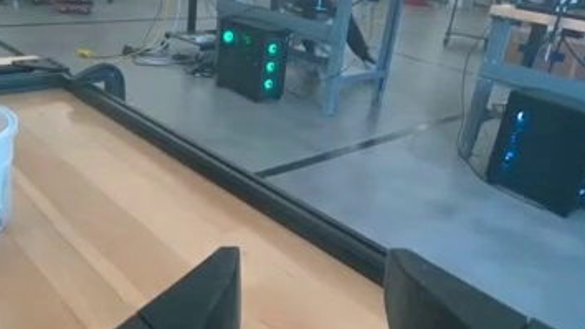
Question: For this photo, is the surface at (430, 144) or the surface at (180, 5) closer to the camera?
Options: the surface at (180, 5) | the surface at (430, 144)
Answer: the surface at (430, 144)

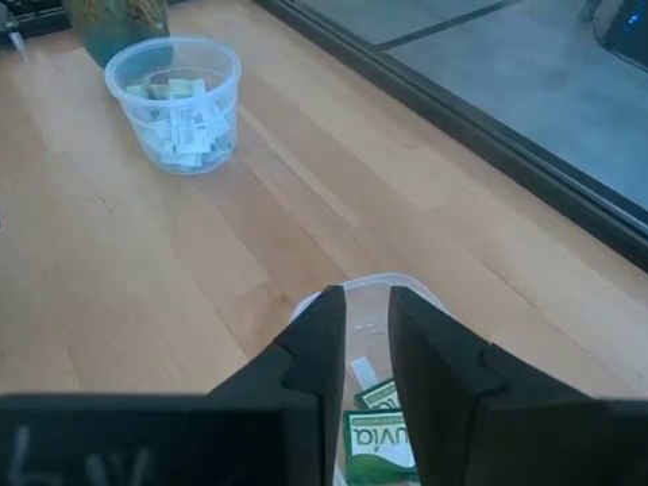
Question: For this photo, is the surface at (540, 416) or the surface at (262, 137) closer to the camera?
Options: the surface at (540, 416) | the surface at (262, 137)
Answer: the surface at (540, 416)

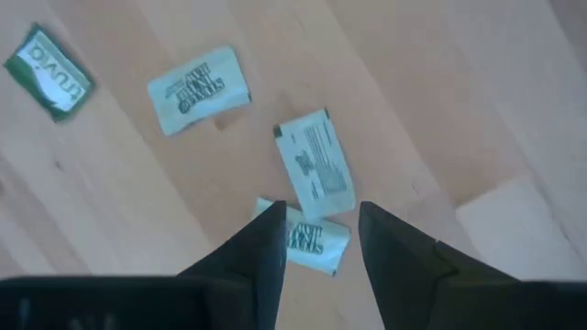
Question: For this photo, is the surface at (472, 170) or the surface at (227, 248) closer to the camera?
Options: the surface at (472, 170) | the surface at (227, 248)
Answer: the surface at (227, 248)

